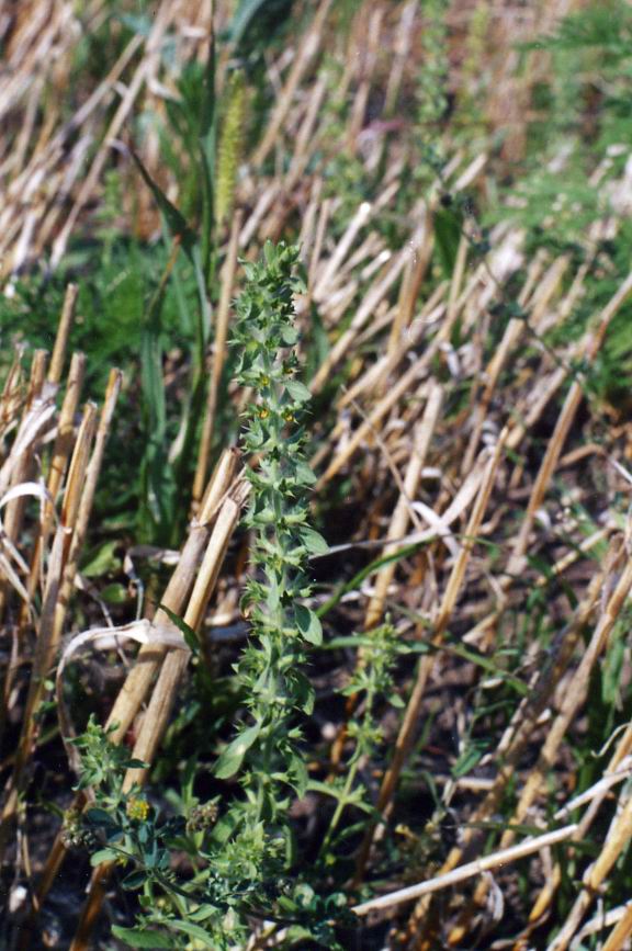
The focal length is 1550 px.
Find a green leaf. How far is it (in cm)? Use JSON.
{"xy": [168, 211], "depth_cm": 67.2}
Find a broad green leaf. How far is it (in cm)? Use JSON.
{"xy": [236, 753], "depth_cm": 51.5}
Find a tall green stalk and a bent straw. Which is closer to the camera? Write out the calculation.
Tall green stalk: pixel (273, 541), depth ≈ 49.8 cm
Bent straw: pixel (147, 655), depth ≈ 56.4 cm
Depths: 49.8 < 56.4
Answer: tall green stalk
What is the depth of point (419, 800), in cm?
68.5
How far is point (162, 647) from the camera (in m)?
0.563
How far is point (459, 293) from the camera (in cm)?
83.8
